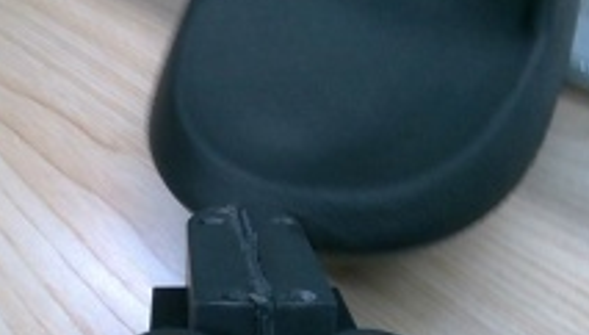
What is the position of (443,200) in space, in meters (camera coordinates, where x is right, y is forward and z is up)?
(0.023, 0.100, -0.006)

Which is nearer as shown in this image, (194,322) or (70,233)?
(194,322)

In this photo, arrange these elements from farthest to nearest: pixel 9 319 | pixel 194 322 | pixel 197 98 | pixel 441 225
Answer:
pixel 9 319, pixel 197 98, pixel 441 225, pixel 194 322

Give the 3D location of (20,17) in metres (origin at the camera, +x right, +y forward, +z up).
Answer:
(-0.107, 0.226, 0.059)

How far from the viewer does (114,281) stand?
0.155 metres

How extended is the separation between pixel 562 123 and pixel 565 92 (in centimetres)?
1.2

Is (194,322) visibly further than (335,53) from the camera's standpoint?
No

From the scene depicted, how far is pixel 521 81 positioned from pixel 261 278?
0.074 m

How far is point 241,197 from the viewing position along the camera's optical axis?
10.2cm

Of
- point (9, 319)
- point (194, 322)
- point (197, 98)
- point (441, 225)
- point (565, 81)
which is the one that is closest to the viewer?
point (194, 322)

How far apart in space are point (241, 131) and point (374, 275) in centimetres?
6.2

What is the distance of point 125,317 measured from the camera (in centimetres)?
14.8

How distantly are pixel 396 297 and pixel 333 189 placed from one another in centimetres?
6.2

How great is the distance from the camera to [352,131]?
0.112 metres

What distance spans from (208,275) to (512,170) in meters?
0.065

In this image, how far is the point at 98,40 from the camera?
21.6cm

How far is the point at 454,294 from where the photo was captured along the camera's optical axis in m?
0.152

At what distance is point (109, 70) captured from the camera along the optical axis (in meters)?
0.206

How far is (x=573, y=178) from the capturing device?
0.173 m

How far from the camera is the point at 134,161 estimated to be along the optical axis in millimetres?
180

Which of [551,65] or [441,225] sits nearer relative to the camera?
[441,225]

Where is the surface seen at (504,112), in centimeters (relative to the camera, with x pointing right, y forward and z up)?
(3.9, 12.5, 1.0)

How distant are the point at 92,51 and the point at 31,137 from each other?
4.2 centimetres
